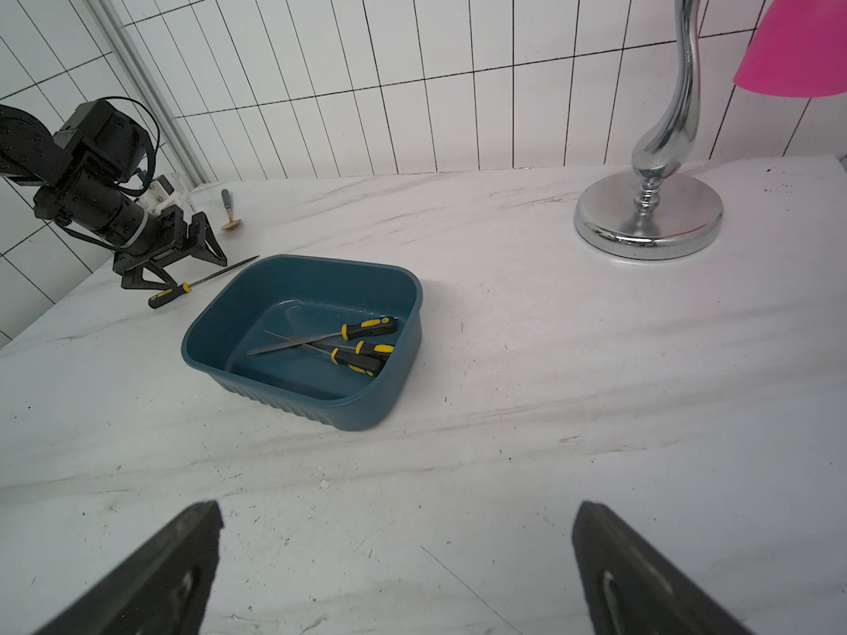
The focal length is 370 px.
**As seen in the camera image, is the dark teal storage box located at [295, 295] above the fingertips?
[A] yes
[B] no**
A

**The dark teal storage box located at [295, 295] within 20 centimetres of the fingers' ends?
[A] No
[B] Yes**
A

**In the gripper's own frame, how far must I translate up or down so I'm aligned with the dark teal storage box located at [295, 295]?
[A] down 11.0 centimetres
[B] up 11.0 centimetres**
A

